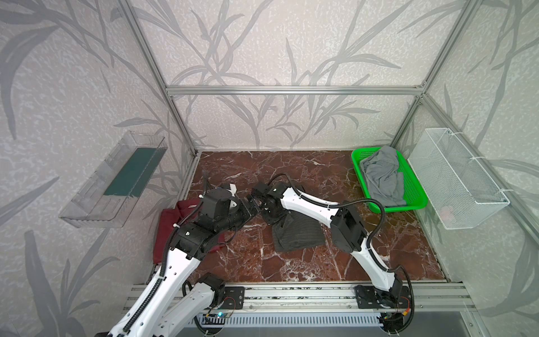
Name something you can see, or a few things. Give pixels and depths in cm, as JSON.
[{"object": "aluminium cage frame", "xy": [169, 92], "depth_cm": 96.3}]
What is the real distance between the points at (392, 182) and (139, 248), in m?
1.165
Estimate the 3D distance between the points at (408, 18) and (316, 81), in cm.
40.0
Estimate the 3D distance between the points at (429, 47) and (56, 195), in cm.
134.5
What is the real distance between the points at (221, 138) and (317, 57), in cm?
68.4
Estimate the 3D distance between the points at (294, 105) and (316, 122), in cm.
16.8
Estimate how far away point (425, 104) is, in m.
0.982
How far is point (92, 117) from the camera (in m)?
0.623
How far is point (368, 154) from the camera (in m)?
1.153
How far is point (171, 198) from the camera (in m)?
1.065
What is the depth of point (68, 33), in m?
0.552
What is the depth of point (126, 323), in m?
0.388
